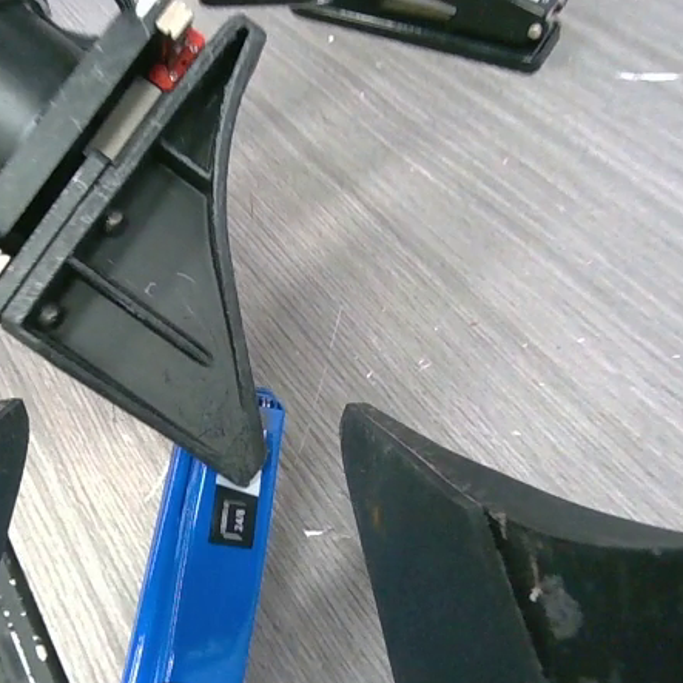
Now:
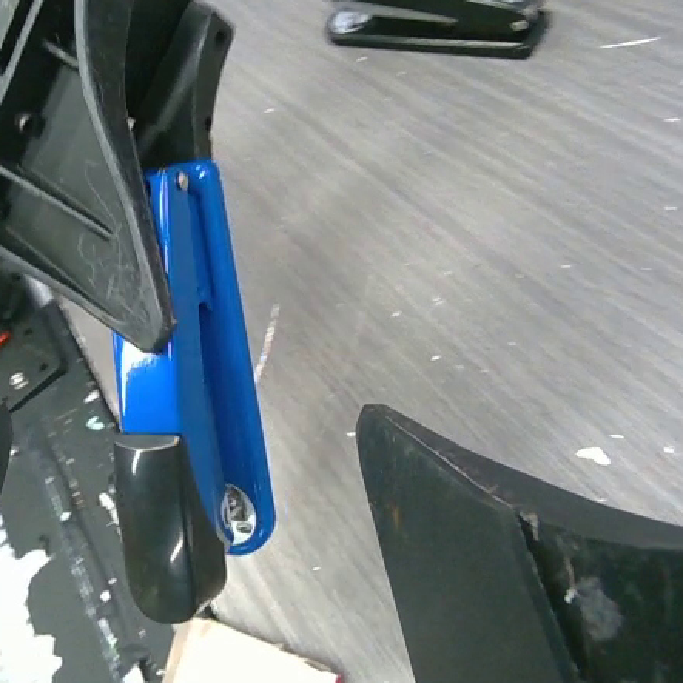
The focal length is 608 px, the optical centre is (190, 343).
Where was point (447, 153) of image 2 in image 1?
[436, 174]
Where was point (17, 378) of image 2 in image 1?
out of view
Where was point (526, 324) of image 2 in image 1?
[533, 409]
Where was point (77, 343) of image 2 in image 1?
out of view
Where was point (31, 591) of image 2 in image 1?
out of view
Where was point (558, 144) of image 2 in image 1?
[569, 184]
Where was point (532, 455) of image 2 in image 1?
hidden
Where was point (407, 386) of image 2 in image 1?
hidden
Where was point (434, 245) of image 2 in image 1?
[418, 290]
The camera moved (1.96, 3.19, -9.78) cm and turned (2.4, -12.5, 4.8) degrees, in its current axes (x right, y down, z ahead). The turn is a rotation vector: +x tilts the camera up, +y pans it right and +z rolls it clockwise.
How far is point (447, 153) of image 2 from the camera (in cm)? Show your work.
Same point in image 1: (436, 174)
Lens distortion: small
Without the rotation = (436, 174) rotated by (-2.4, 12.5, -4.8) degrees = (587, 155)
Disparity in x = 587 - 447 = 140 px
Pixels from centre = 587 - 190 = 397 px
Depth = (focal length * move right - pixels from centre * move ahead) / disparity = (608 * 1.96 - 397 * (-9.78)) / 140 = (1191.68 - (-3882.66)) / 140 = 5074.34 / 140 = 36.2 cm
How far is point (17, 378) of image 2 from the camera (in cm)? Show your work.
Same point in image 1: out of view, so can't triangulate
Depth: about 45.2 cm
